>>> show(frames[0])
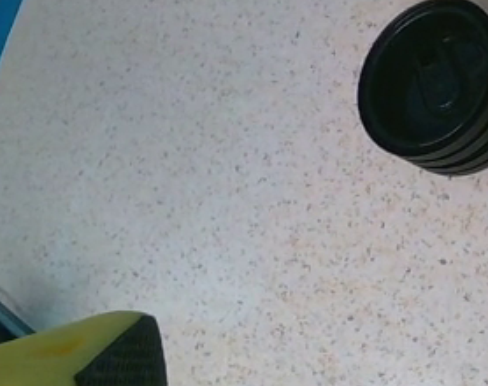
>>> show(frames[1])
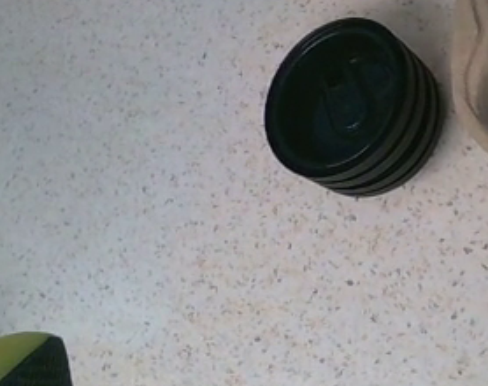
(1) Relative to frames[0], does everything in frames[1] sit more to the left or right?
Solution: left
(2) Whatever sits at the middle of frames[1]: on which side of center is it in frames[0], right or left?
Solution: right
